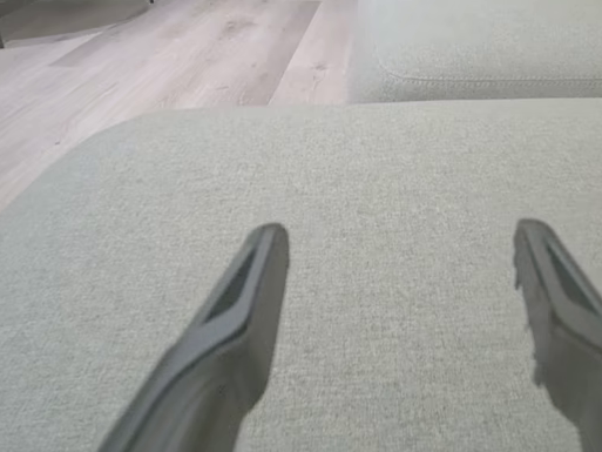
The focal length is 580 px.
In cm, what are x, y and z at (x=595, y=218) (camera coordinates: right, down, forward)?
(17.5, -0.4, 31.9)

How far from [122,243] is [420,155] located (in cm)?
20.5

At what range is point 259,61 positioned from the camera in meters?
1.823

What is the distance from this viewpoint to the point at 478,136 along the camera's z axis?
42.9cm

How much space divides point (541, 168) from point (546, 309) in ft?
1.057

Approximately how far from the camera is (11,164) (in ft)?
4.384

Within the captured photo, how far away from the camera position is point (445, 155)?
1.325ft

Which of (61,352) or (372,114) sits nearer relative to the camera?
(61,352)

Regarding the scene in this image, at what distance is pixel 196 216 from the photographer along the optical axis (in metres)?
0.373

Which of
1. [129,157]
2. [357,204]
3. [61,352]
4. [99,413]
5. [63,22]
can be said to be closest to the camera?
[99,413]

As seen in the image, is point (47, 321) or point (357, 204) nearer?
point (47, 321)

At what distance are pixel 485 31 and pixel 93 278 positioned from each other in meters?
0.611

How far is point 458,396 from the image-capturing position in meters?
0.242

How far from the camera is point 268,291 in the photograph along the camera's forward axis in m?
0.093

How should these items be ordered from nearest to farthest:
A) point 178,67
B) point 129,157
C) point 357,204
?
point 357,204, point 129,157, point 178,67

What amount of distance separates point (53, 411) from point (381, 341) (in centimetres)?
14.4

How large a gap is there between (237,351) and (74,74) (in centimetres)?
189.7

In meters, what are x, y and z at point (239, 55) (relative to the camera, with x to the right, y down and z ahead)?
(-0.192, -0.550, 1.872)

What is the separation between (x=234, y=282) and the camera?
95 mm

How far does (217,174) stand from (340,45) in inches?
64.46

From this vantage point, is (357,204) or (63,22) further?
(63,22)

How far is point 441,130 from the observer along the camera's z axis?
446mm

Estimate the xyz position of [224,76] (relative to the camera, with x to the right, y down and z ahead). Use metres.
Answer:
(-0.220, -0.441, 1.725)
